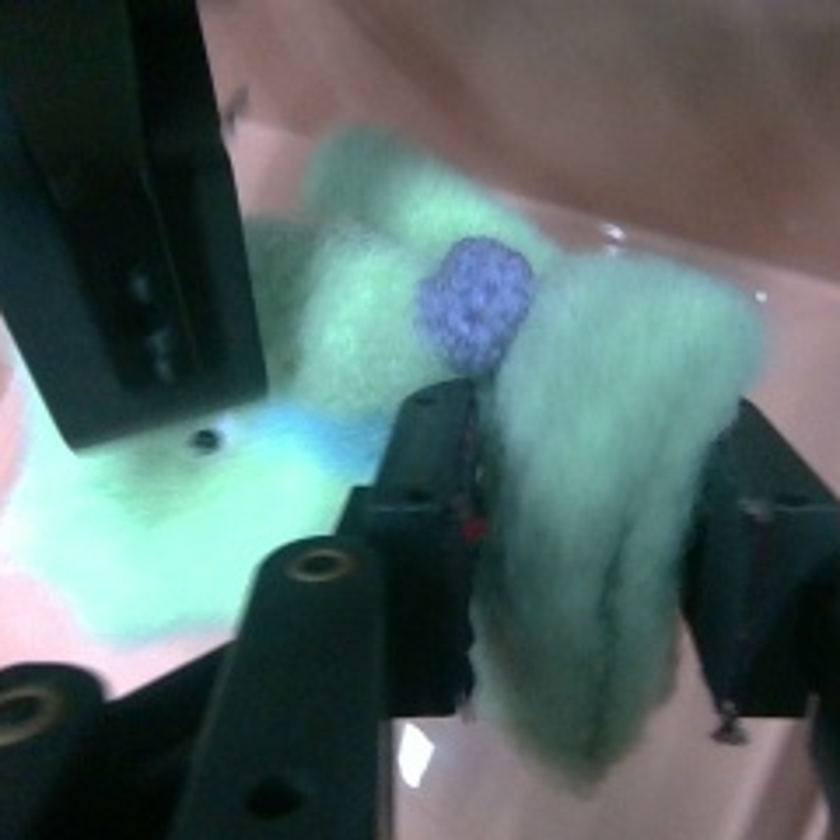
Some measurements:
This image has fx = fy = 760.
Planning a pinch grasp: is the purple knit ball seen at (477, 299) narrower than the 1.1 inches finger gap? yes
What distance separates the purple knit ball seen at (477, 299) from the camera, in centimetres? 8.7 centimetres
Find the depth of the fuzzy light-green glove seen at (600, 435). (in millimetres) 83 millimetres
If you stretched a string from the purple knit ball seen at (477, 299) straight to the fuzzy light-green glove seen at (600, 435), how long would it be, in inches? 0.8 inches
